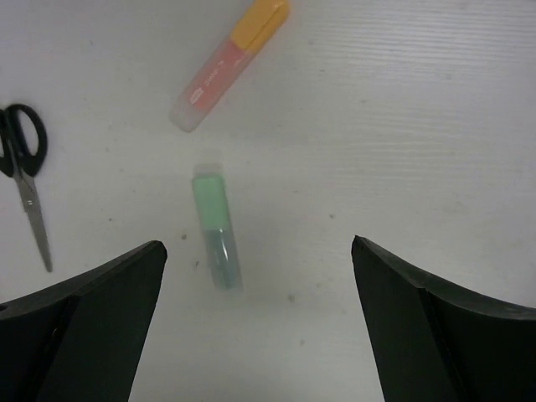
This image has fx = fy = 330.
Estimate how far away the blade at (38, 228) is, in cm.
32.0
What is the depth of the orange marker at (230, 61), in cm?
25.0
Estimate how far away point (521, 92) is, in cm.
23.4
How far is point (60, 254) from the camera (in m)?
0.322
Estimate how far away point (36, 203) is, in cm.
31.1
